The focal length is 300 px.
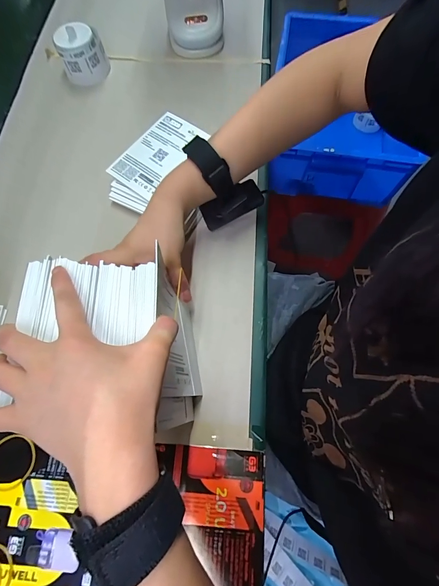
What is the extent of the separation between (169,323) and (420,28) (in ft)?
0.83

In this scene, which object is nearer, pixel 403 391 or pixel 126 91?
pixel 403 391

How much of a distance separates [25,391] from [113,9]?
87.6 centimetres

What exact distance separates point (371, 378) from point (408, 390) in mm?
37

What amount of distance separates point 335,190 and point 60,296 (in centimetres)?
63.0

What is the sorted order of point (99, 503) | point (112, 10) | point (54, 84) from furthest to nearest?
point (112, 10) > point (54, 84) > point (99, 503)

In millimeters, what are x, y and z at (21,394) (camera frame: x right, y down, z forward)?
(-120, 61, 180)

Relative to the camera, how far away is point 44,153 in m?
0.47

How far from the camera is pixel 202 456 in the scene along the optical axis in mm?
284

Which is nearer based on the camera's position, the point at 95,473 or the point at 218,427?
the point at 95,473

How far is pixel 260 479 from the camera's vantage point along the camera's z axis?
27.5cm

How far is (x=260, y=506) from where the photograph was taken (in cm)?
26.9

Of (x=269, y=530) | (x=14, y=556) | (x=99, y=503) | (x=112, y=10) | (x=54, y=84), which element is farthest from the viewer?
(x=112, y=10)

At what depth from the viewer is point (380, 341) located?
192mm

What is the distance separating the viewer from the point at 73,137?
482mm

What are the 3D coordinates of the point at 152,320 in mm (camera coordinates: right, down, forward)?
(-48, 20, 214)

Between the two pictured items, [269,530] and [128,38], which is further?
[128,38]

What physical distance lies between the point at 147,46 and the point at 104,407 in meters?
0.92

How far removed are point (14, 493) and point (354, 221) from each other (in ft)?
2.84

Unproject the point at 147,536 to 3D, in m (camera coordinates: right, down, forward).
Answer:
(-0.034, 0.116, 0.142)

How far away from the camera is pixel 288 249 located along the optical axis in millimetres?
965

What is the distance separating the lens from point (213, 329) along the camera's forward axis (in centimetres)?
31.7

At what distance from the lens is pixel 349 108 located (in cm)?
27.9
